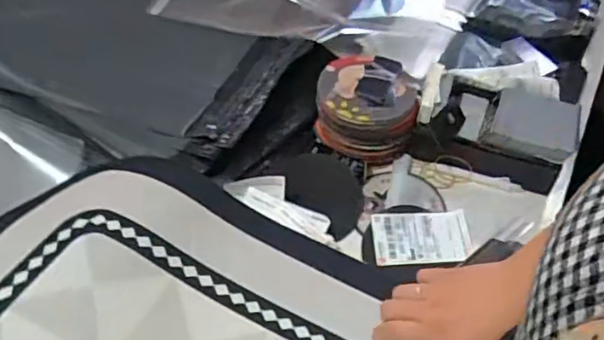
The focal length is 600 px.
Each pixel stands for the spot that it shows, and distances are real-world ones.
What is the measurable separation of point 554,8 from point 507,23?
0.102 m

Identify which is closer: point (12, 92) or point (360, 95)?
point (360, 95)

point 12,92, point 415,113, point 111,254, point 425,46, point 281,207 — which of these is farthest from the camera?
point 425,46

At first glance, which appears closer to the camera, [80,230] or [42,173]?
[80,230]

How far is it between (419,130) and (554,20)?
42.0cm

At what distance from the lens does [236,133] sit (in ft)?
2.715

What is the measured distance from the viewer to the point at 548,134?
0.790m

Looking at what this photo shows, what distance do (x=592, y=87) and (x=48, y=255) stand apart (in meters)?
0.906

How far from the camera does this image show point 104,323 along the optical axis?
60.7 cm

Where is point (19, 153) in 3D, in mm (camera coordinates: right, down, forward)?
(-374, -22, 865)

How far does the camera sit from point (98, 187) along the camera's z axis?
2.343 ft

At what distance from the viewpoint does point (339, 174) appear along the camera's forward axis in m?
0.853

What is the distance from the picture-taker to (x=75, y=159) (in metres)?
0.845

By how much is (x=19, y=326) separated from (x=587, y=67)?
37.42 inches

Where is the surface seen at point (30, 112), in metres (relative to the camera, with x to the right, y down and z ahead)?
(-0.383, -0.083, 0.918)

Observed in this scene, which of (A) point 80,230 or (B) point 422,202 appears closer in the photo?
(A) point 80,230

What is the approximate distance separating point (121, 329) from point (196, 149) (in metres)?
0.281

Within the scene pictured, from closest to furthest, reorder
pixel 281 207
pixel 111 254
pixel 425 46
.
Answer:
pixel 111 254 → pixel 281 207 → pixel 425 46

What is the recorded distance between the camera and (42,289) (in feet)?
2.055

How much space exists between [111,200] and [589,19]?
2.945ft

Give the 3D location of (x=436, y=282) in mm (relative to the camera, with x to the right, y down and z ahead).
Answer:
(136, 112, 584)

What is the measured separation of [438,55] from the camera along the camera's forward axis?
1.034m

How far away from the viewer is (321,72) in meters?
0.868
